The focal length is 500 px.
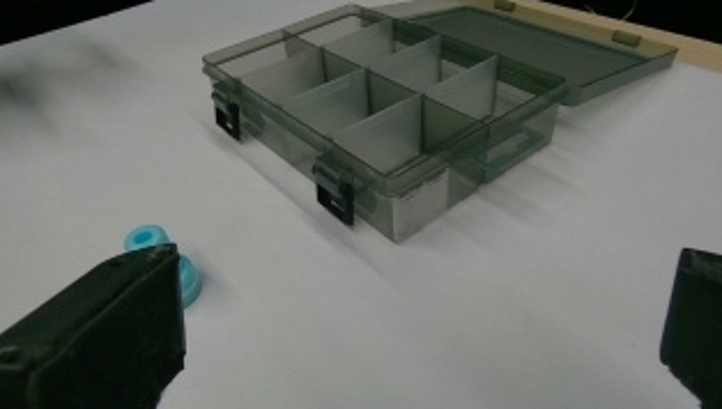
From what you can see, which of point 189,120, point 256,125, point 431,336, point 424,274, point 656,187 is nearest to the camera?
point 431,336

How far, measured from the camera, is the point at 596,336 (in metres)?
0.19

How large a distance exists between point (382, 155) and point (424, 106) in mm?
35

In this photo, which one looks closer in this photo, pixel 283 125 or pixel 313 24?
pixel 283 125

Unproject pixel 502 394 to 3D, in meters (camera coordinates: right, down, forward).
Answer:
(0.052, 0.069, 0.179)

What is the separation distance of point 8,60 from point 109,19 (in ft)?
0.38

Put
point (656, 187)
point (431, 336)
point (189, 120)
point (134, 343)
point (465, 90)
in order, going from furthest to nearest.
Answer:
point (189, 120), point (465, 90), point (656, 187), point (431, 336), point (134, 343)

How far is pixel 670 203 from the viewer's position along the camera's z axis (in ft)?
0.81

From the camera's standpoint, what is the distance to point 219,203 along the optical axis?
28.8 centimetres

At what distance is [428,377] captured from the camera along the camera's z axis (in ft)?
0.62

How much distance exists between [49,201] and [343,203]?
193mm

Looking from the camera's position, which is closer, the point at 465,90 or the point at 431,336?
the point at 431,336

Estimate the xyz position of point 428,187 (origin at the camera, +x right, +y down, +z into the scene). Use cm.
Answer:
(3.2, -0.8, 23.7)

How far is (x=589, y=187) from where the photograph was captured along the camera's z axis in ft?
0.86

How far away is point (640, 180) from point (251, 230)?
20.8 cm

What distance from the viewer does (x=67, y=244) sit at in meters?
0.28

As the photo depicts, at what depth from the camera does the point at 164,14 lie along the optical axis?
1.819ft

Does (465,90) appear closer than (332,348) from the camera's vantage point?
No

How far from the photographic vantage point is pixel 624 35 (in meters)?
0.38

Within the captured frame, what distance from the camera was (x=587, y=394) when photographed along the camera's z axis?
17.5 centimetres

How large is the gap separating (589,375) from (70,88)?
0.45 m

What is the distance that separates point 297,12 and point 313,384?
41.9 centimetres

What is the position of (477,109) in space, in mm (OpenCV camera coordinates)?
(73, -60, 314)
